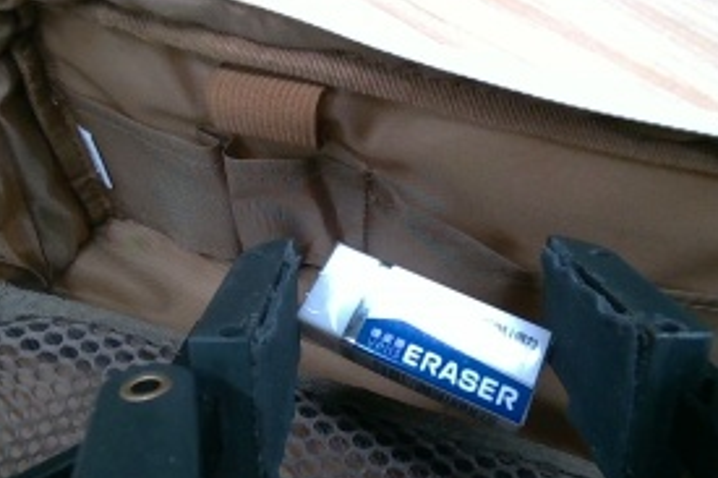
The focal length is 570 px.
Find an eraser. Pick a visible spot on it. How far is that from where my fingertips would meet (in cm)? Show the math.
Where the fingertips would meet: at (417, 273), depth ~ 11.2 cm
Eraser: at (460, 351), depth ~ 8.3 cm
Forward = object depth - fingertip depth = 8.3 - 11.2 = -2.9 cm
Right of the fingertips ~ 0.4 cm
Down from the fingertips ~ 1.0 cm
Distance = sqrt(forward**2 + right**2 + down**2) = sqrt((-2.9)**2 + 0.4**2 + 1.0**2) = 3.1 cm
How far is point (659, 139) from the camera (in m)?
0.101
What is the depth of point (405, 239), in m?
0.148
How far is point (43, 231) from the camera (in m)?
0.165
